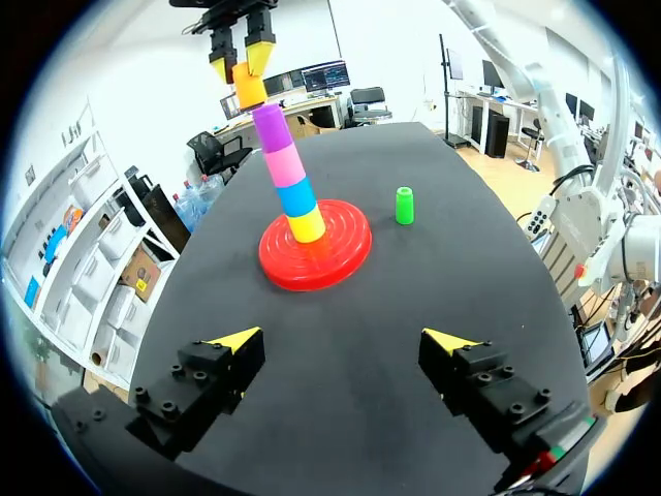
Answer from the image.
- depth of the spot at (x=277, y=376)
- 199 mm
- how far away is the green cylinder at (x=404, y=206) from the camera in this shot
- 298 mm
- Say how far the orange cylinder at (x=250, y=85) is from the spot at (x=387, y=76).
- 3235 mm
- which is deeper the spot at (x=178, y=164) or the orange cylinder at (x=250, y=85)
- The spot at (x=178, y=164)
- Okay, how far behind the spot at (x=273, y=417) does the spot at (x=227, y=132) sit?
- 2063 mm
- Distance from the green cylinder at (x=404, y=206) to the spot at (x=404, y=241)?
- 51 mm
